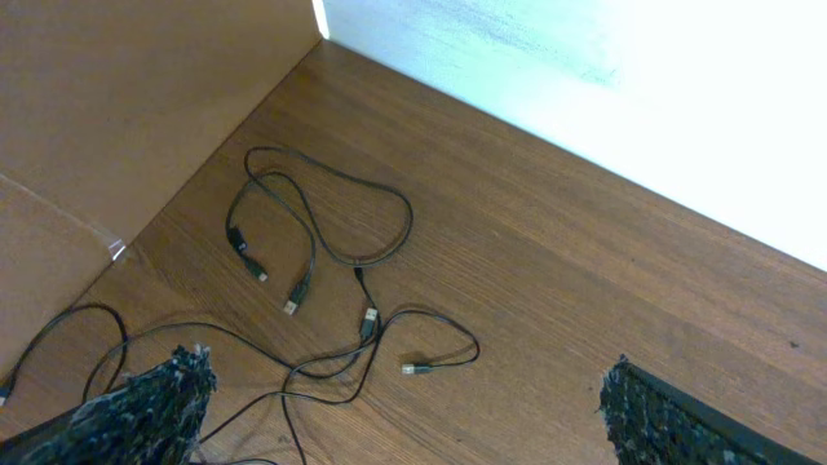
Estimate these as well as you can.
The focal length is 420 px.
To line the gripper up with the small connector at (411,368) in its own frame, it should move 3mm left and 259mm down.
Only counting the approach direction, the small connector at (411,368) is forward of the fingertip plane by 272mm.
